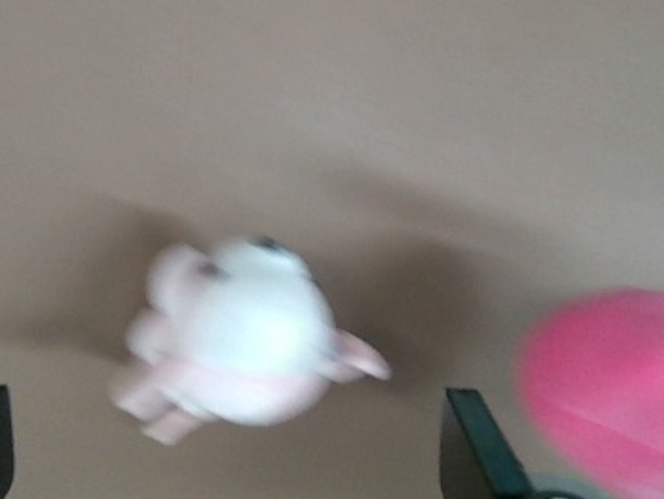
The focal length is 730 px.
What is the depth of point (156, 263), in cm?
55.8
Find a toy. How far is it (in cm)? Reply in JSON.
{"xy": [235, 344], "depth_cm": 41.4}
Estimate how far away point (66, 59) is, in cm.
51.7
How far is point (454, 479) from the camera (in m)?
0.14
